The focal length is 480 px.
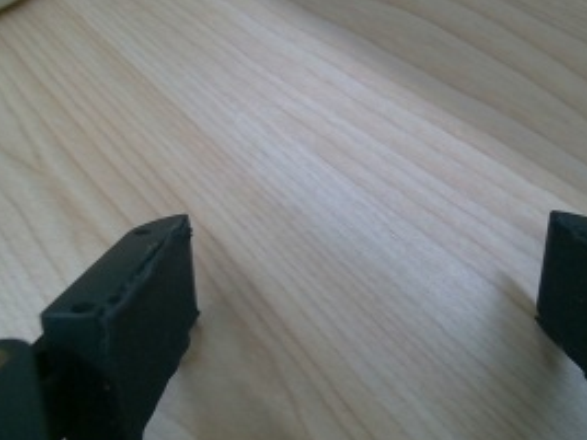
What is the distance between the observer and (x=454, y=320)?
10.0 centimetres

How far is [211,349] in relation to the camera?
0.101 meters

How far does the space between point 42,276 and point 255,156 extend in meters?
0.056

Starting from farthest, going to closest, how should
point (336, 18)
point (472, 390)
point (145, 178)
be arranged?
point (336, 18), point (145, 178), point (472, 390)

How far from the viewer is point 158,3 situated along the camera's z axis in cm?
15.4

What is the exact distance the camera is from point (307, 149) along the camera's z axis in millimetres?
123

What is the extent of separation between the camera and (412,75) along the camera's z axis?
13.3cm

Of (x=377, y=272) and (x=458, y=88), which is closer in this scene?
(x=377, y=272)

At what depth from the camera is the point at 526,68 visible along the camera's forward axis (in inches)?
5.23

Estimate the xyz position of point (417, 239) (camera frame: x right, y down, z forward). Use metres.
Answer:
(0.029, 0.005, 0.109)

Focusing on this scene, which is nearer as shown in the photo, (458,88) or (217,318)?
(217,318)

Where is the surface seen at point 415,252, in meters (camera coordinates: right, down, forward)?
(0.028, 0.008, 0.108)

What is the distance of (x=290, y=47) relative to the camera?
14.1 cm

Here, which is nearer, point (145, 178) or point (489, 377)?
point (489, 377)

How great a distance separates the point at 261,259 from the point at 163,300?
0.035 metres

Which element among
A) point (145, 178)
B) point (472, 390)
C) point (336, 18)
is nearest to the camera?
point (472, 390)

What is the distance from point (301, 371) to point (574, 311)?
0.171 feet

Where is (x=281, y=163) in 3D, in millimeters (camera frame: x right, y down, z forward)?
(-3, -15, 122)

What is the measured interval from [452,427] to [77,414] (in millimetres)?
66

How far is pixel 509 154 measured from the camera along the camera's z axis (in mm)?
119

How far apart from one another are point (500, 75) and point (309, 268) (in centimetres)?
8.1

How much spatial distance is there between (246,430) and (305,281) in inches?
1.26

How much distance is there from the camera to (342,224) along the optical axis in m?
0.112
